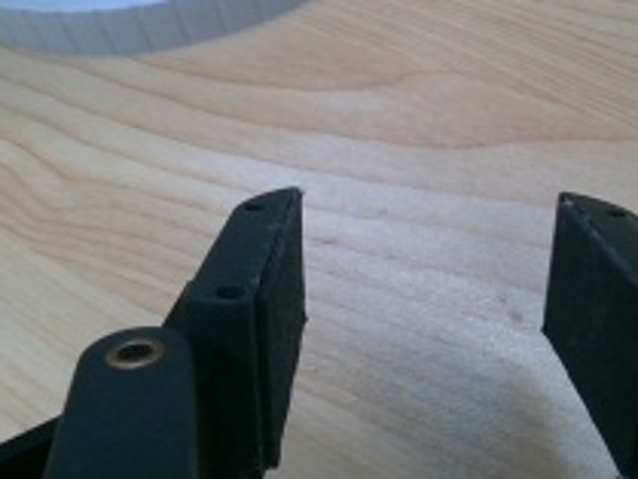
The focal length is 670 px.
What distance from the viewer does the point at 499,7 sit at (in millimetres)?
171

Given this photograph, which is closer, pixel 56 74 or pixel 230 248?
pixel 230 248

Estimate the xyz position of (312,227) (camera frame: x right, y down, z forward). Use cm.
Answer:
(-0.1, -0.3, 14.5)

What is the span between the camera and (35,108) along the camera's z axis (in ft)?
0.583

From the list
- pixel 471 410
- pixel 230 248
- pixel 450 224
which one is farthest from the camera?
pixel 450 224

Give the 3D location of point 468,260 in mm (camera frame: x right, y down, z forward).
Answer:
(31, 4, 135)

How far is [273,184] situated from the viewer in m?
0.153

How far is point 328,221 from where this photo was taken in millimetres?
146

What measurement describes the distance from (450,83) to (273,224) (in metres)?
0.084

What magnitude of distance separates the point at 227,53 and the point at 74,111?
4.2 cm

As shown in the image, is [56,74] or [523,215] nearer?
[523,215]

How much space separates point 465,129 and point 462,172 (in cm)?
1.2

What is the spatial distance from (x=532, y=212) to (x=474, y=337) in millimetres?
32

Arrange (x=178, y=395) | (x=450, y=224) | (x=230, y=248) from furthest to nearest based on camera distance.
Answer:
(x=450, y=224) → (x=230, y=248) → (x=178, y=395)

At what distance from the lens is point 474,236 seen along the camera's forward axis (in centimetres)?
13.8

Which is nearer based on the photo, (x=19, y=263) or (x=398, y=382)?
(x=398, y=382)

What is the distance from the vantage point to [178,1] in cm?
17.0

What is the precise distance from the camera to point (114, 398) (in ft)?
0.214

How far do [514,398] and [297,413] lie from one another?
0.132 ft

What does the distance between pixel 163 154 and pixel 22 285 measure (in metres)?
0.043

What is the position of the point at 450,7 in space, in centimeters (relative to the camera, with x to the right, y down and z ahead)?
(3.5, -6.2, 17.4)

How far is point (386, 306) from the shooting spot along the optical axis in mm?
133

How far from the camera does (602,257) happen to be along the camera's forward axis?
0.271 ft
